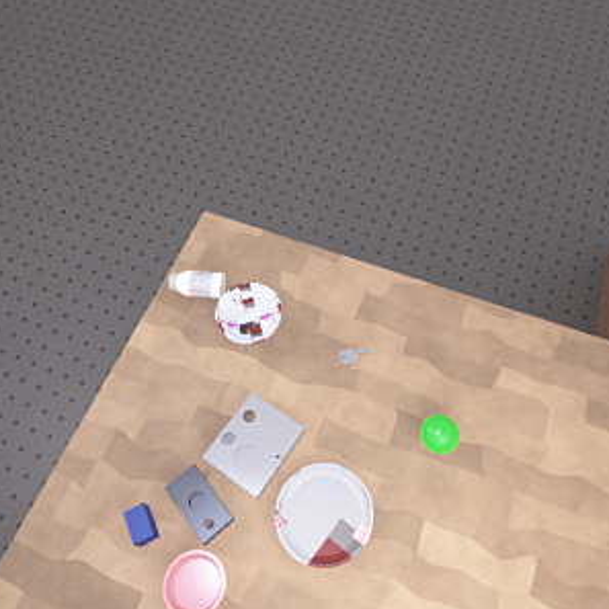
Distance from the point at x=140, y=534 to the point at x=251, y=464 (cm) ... 17.3 centimetres
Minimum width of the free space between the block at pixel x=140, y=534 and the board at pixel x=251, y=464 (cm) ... 9.7 centimetres
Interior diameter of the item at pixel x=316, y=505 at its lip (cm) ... 13.1 centimetres
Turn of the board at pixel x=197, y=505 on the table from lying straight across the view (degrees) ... 51 degrees
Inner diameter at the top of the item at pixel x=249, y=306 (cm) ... 10.1 centimetres
